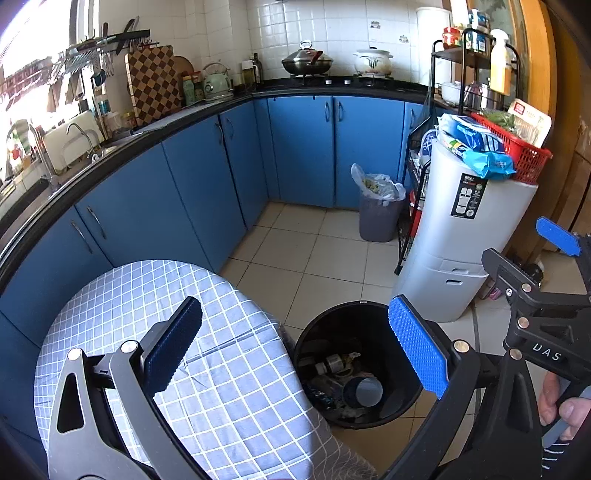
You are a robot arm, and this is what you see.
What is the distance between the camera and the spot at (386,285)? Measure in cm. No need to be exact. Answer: 103 cm.
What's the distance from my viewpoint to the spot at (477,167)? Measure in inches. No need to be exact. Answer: 15 in.
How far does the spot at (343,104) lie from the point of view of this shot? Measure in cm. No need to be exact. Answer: 102 cm.
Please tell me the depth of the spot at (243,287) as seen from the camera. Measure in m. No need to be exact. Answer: 1.10 m.
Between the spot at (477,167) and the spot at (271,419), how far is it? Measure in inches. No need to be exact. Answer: 24 in.
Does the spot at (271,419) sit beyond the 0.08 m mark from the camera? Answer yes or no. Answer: Yes.
